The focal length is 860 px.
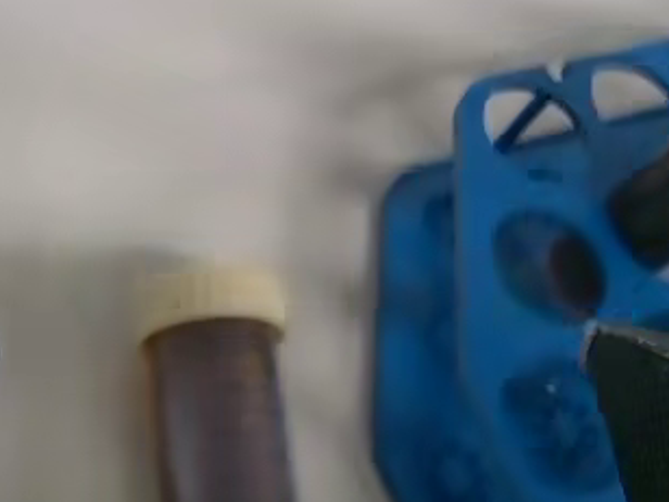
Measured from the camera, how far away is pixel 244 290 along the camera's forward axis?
169 mm

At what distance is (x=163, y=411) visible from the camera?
162 mm

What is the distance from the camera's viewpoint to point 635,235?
0.648 feet

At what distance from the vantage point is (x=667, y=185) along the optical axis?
0.624ft
